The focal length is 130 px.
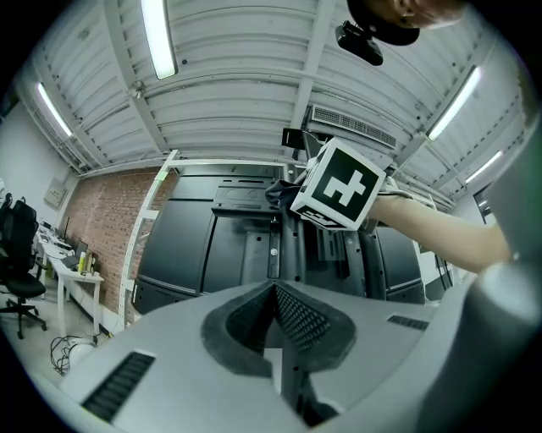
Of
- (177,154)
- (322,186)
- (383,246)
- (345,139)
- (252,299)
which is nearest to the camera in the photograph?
(252,299)

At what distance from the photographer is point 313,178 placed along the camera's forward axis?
0.346ft

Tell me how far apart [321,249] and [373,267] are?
13.6cm

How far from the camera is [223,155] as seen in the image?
1.689m

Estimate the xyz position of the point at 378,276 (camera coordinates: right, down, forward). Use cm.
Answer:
(24.8, 13.8, 23.3)

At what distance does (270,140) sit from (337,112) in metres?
0.916

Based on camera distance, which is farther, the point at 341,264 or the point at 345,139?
the point at 345,139

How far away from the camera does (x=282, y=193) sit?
9.44 inches

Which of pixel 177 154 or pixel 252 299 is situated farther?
pixel 177 154

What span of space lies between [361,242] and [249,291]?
1.068 ft

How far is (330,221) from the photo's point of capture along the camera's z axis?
122 mm

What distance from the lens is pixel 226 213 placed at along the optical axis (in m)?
0.347

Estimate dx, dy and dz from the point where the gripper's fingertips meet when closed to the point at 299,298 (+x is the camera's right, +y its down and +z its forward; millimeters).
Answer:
(11, 2, -32)

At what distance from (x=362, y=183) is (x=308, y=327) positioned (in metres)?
0.121

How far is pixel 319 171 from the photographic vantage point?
10.3cm

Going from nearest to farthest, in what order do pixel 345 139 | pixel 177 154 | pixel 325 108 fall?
1. pixel 177 154
2. pixel 325 108
3. pixel 345 139

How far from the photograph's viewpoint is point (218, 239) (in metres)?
0.381

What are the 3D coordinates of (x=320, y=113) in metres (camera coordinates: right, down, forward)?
(0.499, -1.066, 1.054)

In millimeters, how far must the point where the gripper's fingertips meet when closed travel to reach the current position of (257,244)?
245

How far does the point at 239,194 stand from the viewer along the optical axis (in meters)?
0.365

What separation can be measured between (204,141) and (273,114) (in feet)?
3.564

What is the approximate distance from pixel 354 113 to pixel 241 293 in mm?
1943

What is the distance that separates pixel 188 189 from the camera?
474 mm

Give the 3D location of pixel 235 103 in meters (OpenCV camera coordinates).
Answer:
(-0.424, -1.349, 1.188)

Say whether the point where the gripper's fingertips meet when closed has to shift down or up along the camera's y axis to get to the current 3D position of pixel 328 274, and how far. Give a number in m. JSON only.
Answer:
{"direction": "down", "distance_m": 0.103}

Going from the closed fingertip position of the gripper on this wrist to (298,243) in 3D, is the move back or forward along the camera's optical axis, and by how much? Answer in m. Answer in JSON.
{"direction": "forward", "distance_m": 0.146}

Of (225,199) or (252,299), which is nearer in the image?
(252,299)
